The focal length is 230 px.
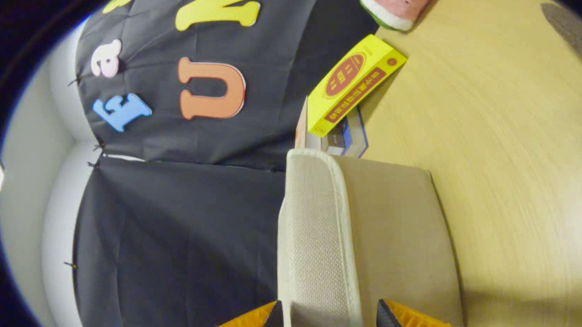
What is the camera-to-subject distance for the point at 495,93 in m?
0.157

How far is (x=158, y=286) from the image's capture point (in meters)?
0.787

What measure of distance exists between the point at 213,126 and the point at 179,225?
0.551 meters

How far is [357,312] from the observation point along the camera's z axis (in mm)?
107

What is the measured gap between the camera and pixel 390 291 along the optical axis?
0.130m

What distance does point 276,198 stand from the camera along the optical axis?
1.037 metres

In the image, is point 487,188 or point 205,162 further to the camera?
point 205,162

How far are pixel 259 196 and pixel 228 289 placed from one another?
520 millimetres

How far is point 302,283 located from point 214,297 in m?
0.982

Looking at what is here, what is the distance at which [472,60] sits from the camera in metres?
0.190

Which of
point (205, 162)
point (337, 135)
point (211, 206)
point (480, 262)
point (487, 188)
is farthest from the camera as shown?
point (205, 162)

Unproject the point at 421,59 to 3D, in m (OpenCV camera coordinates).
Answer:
(0.209, -0.226, 0.309)

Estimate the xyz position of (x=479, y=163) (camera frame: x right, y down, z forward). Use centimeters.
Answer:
(18.7, -1.0, 17.2)

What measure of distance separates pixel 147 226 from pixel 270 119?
0.844m

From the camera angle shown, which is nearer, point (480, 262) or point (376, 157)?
point (480, 262)

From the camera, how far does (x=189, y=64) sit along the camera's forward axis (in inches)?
28.62

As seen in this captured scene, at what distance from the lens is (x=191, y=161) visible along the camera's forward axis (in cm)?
117.2
